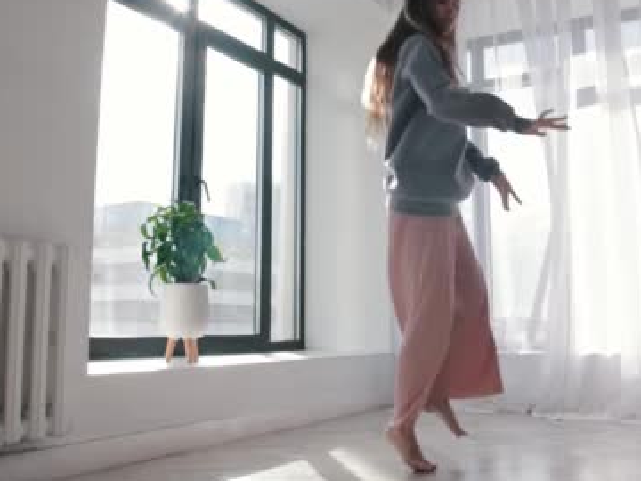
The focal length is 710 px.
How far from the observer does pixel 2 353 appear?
5.95ft

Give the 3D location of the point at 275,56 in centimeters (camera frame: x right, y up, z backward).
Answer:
(-24, 100, -383)

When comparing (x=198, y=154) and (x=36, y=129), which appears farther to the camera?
(x=198, y=154)

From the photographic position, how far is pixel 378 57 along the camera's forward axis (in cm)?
206

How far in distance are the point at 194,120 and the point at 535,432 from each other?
6.40 feet

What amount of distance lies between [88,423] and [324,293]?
6.62ft

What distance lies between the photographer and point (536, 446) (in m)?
2.24

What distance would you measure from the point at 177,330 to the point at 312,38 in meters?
2.18

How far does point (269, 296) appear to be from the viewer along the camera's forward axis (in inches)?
143

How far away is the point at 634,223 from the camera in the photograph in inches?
119

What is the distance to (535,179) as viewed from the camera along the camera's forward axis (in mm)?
3353

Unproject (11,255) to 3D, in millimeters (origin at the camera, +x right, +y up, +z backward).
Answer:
(-760, -36, -1804)

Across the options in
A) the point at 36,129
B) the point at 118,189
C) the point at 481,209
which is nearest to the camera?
the point at 36,129

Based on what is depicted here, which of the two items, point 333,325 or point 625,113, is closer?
point 625,113

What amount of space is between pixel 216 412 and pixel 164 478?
0.59m

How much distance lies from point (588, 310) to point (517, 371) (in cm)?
44

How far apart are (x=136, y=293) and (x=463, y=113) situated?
167 centimetres

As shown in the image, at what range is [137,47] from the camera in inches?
118

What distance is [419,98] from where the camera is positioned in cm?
192

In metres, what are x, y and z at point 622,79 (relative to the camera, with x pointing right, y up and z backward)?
(1.37, 0.73, -3.12)

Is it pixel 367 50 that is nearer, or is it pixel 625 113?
pixel 625 113

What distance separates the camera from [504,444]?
2291mm

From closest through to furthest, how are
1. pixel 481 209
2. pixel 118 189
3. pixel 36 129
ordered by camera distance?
pixel 36 129
pixel 118 189
pixel 481 209
